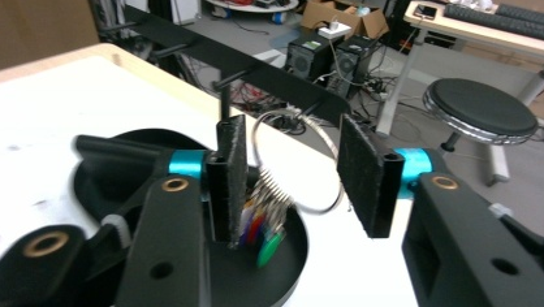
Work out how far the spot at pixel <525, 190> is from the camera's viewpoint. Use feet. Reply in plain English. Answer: Relative to the camera, the spot at pixel <525, 190> sits at a depth of 4.4 feet.
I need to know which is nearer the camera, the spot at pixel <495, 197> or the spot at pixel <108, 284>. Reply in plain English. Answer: For the spot at pixel <495, 197> versus the spot at pixel <108, 284>, closer to the camera is the spot at pixel <108, 284>.
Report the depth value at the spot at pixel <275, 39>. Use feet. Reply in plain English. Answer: The camera depth at the spot at pixel <275, 39> is 7.7 feet.
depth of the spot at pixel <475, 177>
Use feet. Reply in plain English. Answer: The camera depth at the spot at pixel <475, 177> is 4.6 feet.
